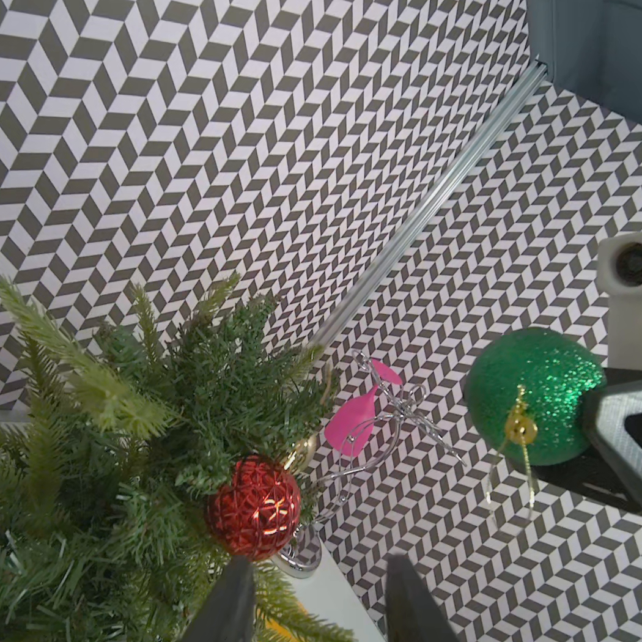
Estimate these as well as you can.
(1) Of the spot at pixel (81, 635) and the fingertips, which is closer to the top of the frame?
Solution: the fingertips
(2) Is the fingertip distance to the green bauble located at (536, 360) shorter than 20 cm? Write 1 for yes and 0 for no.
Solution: 1
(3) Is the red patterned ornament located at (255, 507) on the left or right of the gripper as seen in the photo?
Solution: left
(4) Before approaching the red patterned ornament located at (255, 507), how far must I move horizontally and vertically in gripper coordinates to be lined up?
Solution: 2.1 cm to the left, 8.8 cm down
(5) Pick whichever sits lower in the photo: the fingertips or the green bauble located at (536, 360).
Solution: the fingertips
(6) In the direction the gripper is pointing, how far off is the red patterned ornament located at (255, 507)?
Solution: approx. 9.3 cm
